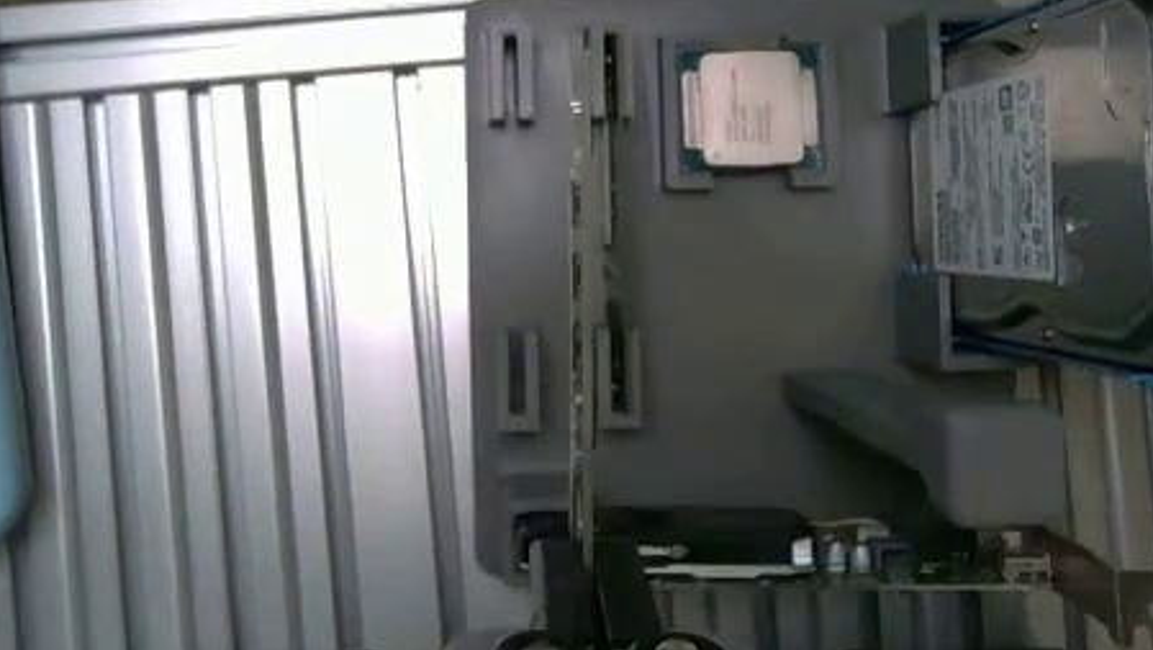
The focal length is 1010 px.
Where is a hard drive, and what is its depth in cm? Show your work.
Location: (1048, 186)
Edges: (1049, 3), (1066, 355)
Apparent size = √((1066 - 1049)² + (355 - 3)²) = 352 px
Real size ≈ 10.2 cm
Distance = focal length × real size / apparent size = 1010 × 10.2 / 352 = 29.3 cm
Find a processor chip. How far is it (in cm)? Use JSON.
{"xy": [753, 114], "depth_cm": 37.1}
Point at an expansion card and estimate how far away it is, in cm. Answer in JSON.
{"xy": [792, 545], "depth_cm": 30.6}
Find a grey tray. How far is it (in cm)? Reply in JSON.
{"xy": [763, 309], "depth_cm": 38.2}
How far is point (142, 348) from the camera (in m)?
0.382
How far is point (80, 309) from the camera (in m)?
0.382
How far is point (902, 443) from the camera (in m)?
0.274
